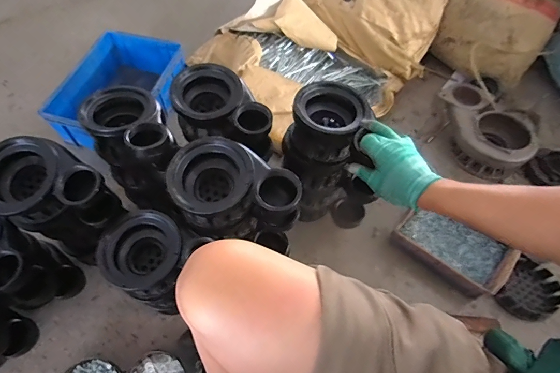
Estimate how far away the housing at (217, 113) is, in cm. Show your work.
Edges: (175, 111), (271, 111)
Actual size ≈ 19.9 cm
Apparent size = 271 − 175 = 96 px
Focal length ≈ 340 px
Distance = focal length × actual size / apparent size = 340 × 19.9 / 96 = 70.5 cm
